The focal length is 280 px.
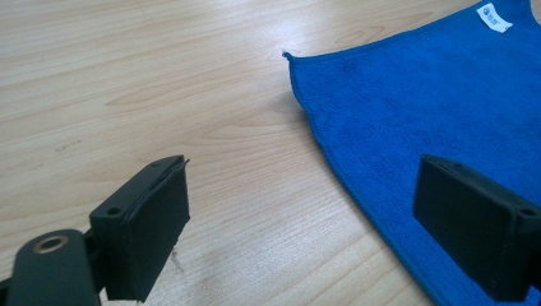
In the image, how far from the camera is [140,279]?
68mm

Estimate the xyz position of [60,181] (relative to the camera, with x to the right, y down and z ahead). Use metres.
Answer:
(-0.119, 0.016, 0.156)

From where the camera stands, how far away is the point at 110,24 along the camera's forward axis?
24.2 cm

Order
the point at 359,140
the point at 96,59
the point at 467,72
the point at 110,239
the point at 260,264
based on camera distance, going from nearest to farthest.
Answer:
the point at 110,239 → the point at 260,264 → the point at 359,140 → the point at 96,59 → the point at 467,72

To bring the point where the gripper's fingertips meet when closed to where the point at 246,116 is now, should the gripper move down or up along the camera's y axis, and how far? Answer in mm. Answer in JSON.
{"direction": "up", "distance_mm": 33}

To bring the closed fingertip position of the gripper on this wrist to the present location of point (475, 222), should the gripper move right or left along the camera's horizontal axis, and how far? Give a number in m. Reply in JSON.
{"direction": "right", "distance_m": 0.045}

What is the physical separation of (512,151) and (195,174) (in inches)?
8.42

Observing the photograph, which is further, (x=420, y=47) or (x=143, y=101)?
(x=420, y=47)

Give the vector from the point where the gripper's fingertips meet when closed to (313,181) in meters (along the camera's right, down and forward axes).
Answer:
(0.016, 0.010, 0.055)

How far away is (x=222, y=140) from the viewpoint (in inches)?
7.09

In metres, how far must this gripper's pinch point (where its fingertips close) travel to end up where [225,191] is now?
0.061

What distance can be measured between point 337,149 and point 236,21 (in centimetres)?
16.3

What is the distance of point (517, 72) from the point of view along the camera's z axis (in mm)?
242

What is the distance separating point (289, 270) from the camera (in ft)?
0.454

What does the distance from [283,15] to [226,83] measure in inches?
4.40

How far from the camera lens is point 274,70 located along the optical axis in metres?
0.223

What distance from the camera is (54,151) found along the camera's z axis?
0.166 m

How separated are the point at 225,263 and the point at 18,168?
13.2 cm

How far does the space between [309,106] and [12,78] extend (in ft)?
0.700

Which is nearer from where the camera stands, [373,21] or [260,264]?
[260,264]

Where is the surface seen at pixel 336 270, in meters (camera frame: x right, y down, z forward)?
(0.033, 0.060, 0.140)

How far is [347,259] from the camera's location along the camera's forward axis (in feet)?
0.471

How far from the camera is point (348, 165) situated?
0.572ft

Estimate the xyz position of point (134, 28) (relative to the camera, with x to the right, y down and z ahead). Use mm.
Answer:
(-120, -109, 241)

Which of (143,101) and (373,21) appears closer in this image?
(143,101)

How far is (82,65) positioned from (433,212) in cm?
24.7

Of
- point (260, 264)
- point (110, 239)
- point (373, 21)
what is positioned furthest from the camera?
point (373, 21)
